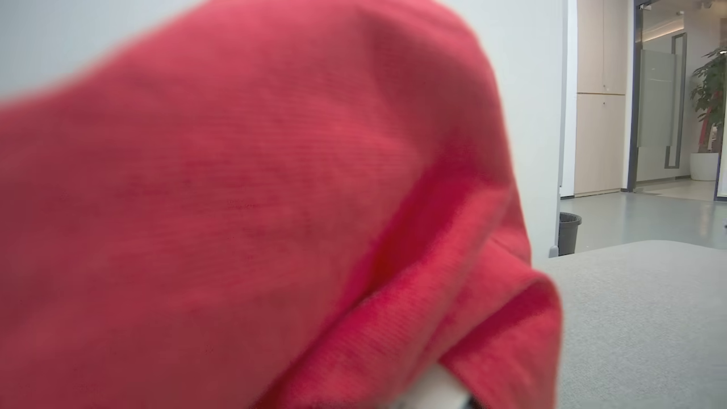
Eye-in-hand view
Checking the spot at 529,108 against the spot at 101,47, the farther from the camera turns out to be the spot at 529,108.
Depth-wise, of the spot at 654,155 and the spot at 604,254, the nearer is the spot at 604,254.
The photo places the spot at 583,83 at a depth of 2675 mm.
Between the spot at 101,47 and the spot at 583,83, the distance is 3598 mm.
